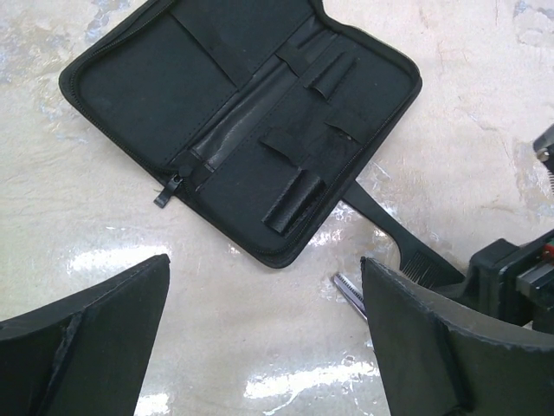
Prompt: Along the approach direction, how far must the gripper still advance to reach the black case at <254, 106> (centimeters)? Digits only.
Response: 17.0

Prompt: Given the gripper's current pointing direction, how far ahead of the fingertips is the strap at <287, 52> (centimeters)? Digits only.
Response: 22.0

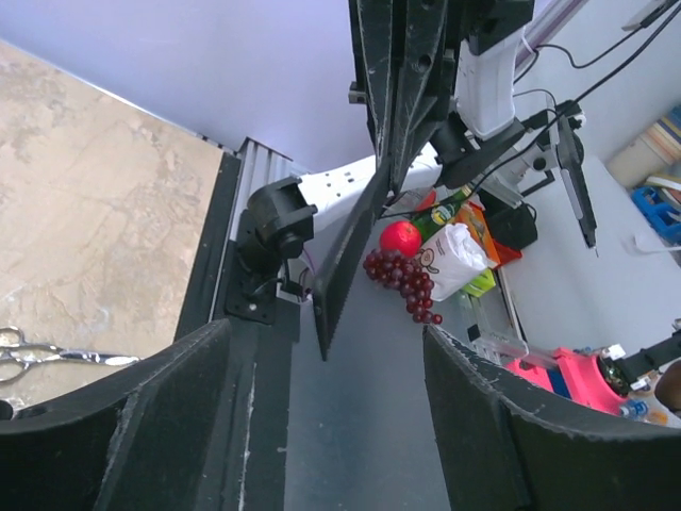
Prompt: Along the approach direction, how far must the gripper still advance to reach the plain scissors (centimeters)? Digits only.
Response: 11.3

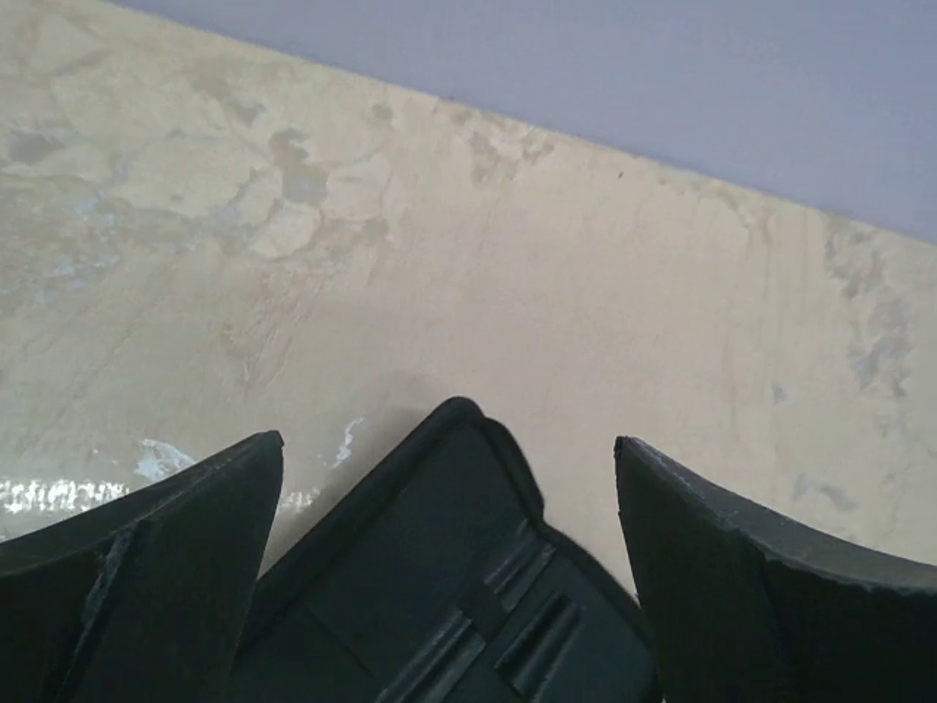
Prompt: Along the approach direction, how far must the gripper still advance to reach the black case at <434, 589> (centimeters)? Digits only.
Response: 2.0

